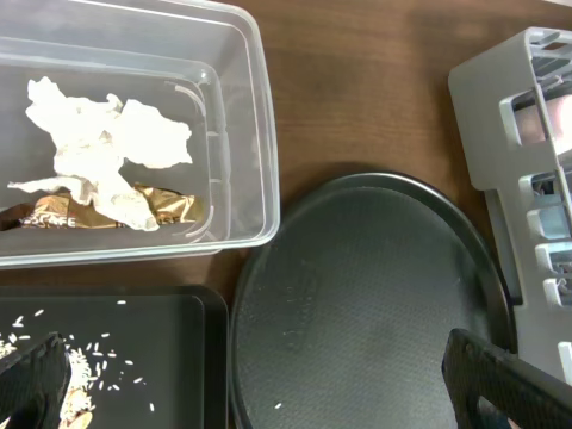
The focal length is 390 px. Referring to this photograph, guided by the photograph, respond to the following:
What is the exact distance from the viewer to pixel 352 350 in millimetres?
404

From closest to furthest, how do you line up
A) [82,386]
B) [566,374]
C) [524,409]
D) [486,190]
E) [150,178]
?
[524,409]
[82,386]
[150,178]
[566,374]
[486,190]

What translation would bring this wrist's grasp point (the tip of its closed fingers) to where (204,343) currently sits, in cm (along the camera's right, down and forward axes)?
(-6.6, 8.1, 24.6)

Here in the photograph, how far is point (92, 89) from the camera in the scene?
33.9cm

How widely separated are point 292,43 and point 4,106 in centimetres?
30.0

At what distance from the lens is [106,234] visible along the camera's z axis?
31.7 cm

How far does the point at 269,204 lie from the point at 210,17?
0.157m

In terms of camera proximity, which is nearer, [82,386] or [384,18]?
[82,386]

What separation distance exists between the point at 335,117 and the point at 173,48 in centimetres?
19.7

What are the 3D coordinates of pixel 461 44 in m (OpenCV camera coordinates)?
(0.251, -0.244, 0.570)

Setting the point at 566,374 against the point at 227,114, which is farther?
the point at 566,374

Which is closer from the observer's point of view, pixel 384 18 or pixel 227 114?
pixel 227 114

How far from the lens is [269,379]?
36.0cm

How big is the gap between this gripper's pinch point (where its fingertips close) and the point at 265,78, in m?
0.247

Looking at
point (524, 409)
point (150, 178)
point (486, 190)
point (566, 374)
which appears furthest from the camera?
point (486, 190)

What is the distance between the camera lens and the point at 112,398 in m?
0.302

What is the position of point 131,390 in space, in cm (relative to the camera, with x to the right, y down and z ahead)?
(-12.8, 14.5, 30.9)

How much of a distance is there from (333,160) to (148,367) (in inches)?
11.11

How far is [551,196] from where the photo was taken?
0.453 meters

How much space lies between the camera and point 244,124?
0.324 m

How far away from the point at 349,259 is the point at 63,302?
277 millimetres

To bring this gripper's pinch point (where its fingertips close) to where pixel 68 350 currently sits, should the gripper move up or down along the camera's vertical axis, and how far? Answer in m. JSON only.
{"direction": "down", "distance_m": 0.075}

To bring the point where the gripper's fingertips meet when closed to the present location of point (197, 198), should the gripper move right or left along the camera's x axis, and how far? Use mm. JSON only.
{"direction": "left", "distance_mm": 70}

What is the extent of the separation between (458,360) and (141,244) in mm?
289

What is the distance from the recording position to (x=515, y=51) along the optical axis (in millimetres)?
466

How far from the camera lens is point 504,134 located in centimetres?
48.3

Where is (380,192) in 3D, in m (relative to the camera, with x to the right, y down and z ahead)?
(0.108, -0.025, 0.453)
